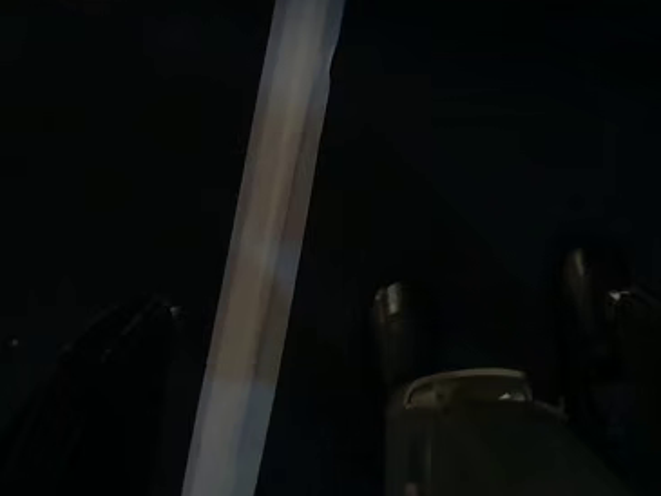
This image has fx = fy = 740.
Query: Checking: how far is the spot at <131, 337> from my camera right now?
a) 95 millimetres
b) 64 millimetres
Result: a)
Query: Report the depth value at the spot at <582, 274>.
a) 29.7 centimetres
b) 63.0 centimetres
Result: b)
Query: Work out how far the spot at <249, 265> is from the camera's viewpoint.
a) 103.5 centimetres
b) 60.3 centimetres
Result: b)
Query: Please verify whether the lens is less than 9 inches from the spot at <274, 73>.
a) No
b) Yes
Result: a)
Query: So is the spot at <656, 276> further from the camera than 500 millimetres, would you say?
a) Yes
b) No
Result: a)
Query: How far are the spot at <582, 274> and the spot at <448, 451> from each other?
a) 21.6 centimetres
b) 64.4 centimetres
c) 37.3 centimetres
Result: c)
